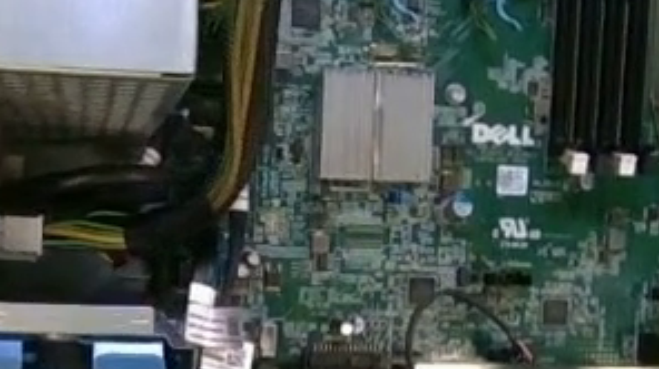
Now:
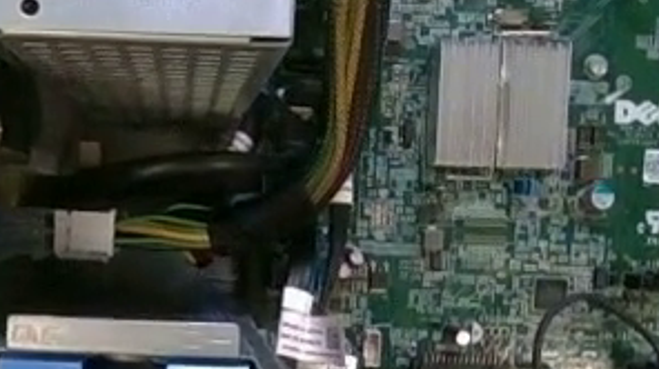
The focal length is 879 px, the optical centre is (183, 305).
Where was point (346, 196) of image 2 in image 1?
[243, 204]
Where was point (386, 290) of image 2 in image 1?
[280, 288]
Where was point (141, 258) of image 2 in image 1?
[65, 259]
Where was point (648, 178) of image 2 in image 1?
[501, 190]
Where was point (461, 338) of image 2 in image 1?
[345, 330]
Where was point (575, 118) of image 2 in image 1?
[438, 138]
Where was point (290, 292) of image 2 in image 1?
[196, 287]
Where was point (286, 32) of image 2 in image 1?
[190, 68]
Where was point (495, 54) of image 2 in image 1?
[370, 82]
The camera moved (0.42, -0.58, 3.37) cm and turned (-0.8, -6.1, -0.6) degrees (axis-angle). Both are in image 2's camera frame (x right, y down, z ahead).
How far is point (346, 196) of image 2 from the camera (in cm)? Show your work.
In image 1: (243, 204)
Lens distortion: small
Without the rotation = (243, 204) rotated by (0.8, 6.1, 0.6) degrees = (339, 191)
Disparity in x = 339 - 346 = -7 px, too small to triangulate
Estimated depth ≈ 24.4 cm
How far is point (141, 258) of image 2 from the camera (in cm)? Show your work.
In image 1: (65, 259)
Lens distortion: small
Without the rotation = (65, 259) rotated by (0.8, 6.1, 0.6) degrees = (160, 246)
Disparity in x = 160 - 141 = 19 px
Pixels from centre = 160 - 183 = -23 px
Depth = (focal length * move right - pixels from centre * move ahead) / disparity = (879 * 0.42 - (-23) * 3.37) / 19 = (369.18 - (-77.51)) / 19 = 446.69 / 19 = 23.5 cm
